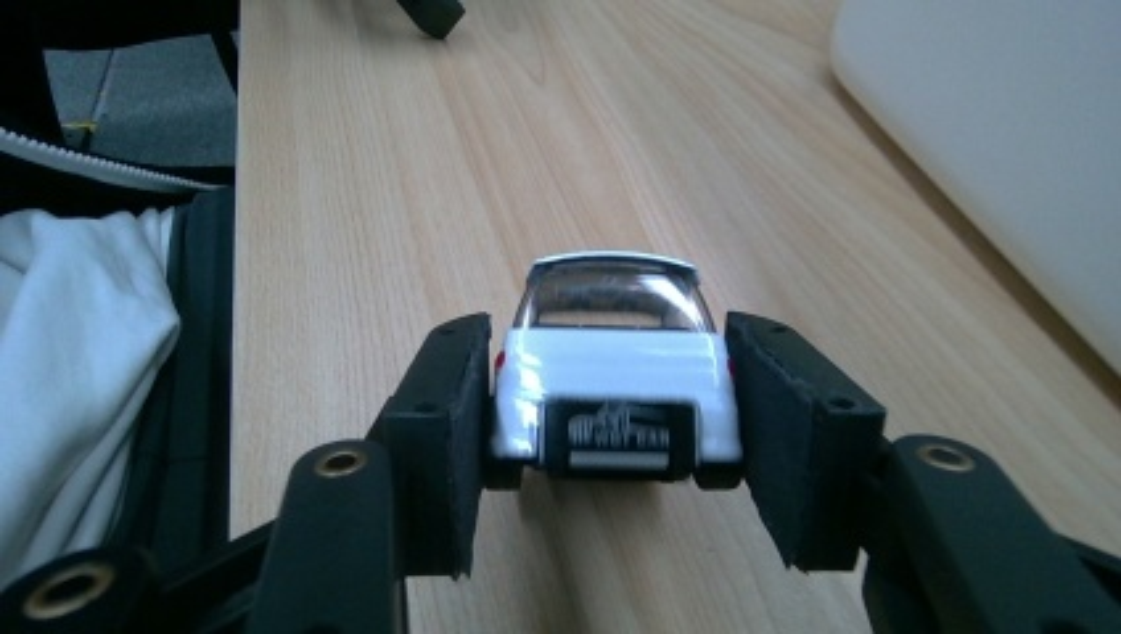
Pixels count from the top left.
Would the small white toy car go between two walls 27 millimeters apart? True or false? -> False.
